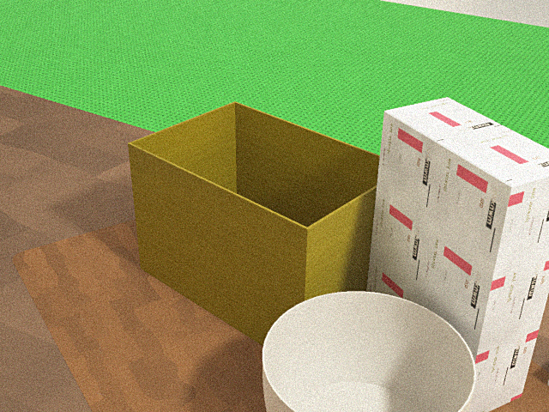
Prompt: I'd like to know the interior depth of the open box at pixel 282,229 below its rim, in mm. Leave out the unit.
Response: 132

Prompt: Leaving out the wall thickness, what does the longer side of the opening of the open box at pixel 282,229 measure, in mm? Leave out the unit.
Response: 201

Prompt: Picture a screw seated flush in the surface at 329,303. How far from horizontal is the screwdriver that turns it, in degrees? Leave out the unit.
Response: 1

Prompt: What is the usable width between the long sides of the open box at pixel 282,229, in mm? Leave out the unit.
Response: 129

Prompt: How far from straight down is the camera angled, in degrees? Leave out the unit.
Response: 59

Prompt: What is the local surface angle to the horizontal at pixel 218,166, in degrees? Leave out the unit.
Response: 90

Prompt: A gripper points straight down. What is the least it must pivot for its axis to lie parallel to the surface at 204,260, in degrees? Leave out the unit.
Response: 0

